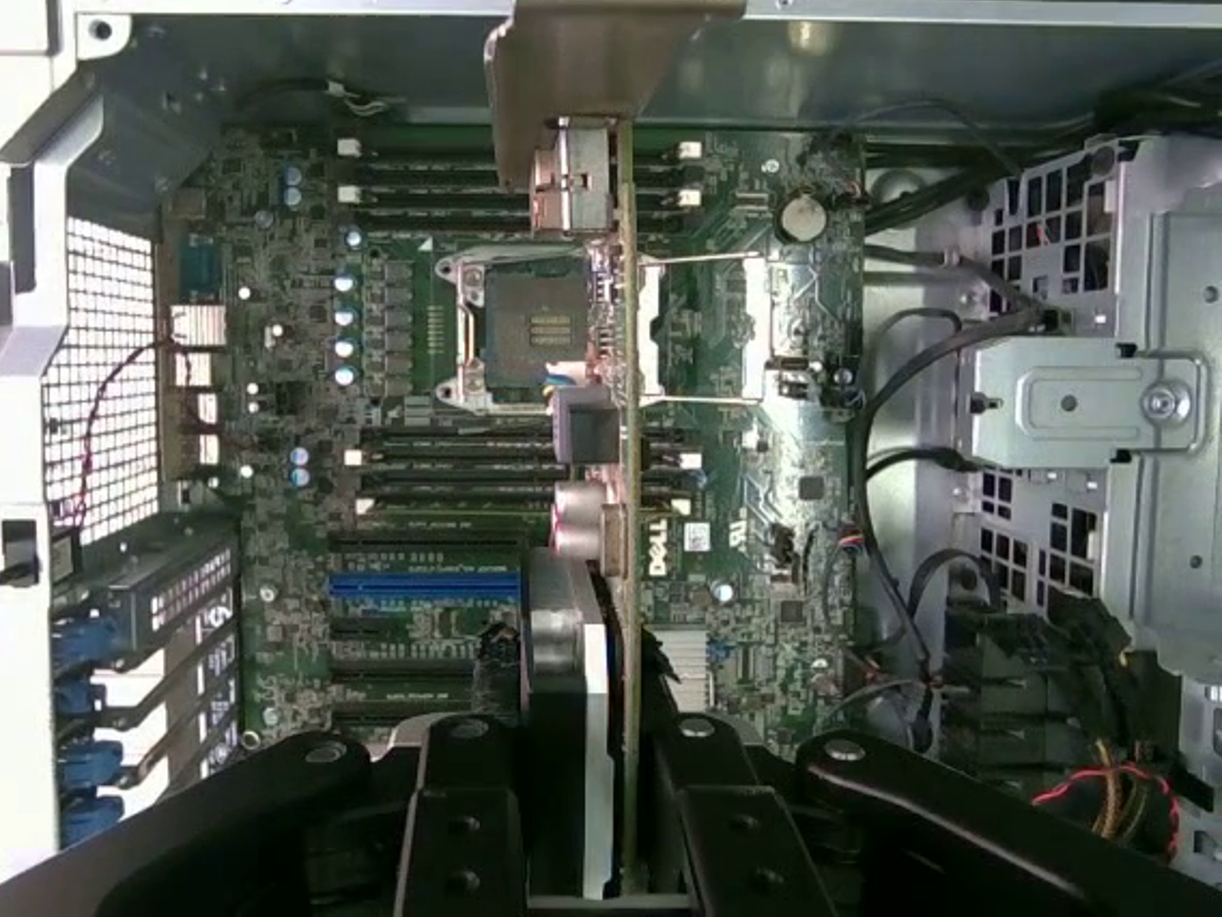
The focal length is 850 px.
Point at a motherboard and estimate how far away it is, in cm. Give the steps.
Position in the image: (407, 336)
Edges: (188, 428), (844, 442)
Apparent size = √((844 - 188)² + (442 - 428)²) = 656 px
Real size ≈ 29.4 cm
Distance = focal length · real size / apparent size = 850 · 29.4 / 656 = 38.1 cm
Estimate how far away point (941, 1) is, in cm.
23.2
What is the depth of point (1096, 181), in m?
0.32
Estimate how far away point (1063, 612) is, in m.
0.33
